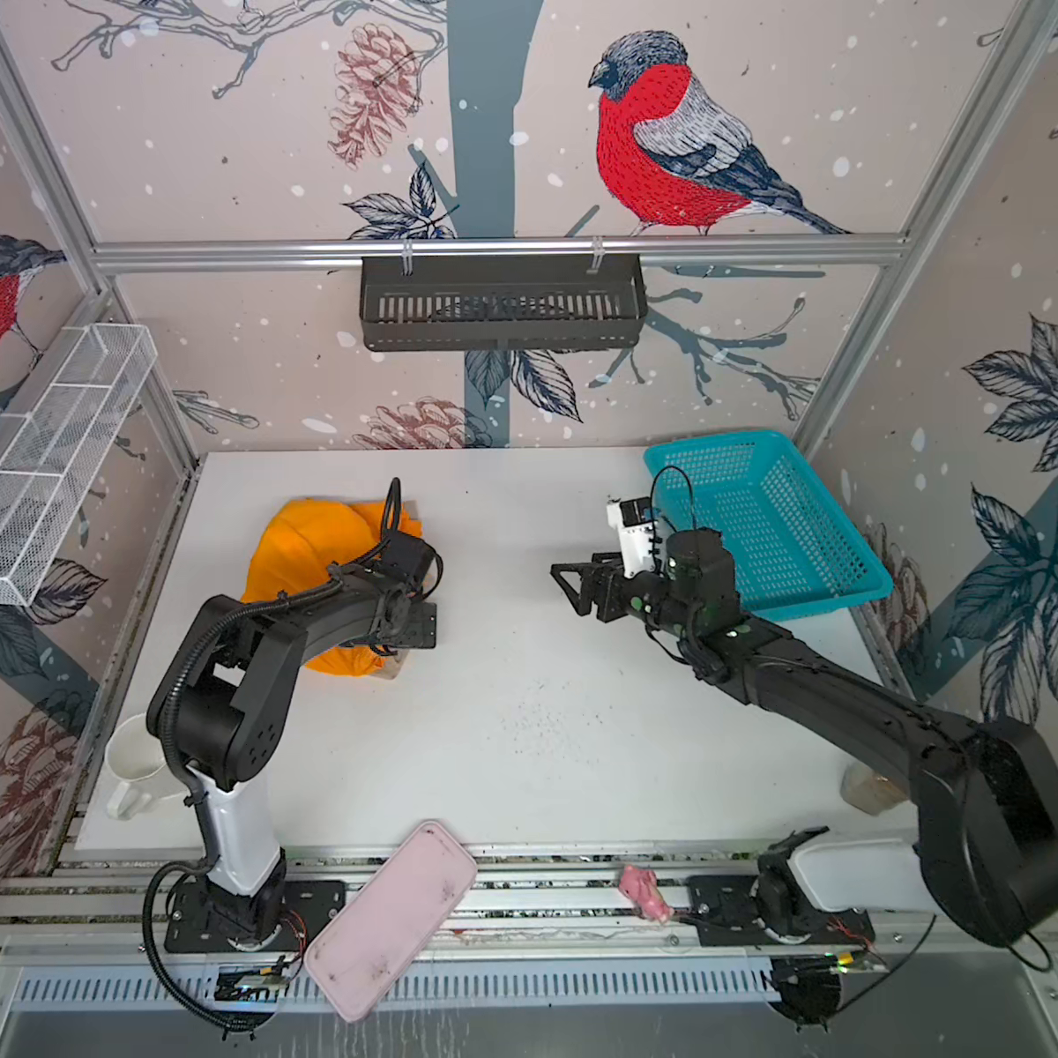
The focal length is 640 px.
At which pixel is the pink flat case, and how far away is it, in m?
(361, 959), 0.685 m
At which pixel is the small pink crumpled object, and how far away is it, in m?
(643, 886), 0.729 m
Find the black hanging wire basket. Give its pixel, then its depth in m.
(596, 299), 0.952 m
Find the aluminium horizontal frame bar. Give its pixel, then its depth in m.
(111, 254), 0.938 m
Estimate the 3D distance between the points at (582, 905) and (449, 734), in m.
0.258
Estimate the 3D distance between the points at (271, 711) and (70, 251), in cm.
78.1
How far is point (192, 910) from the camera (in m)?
0.743
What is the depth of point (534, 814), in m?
0.823
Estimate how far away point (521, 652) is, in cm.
96.2
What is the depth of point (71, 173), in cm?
86.8
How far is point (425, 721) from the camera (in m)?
0.893
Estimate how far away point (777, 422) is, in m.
1.224
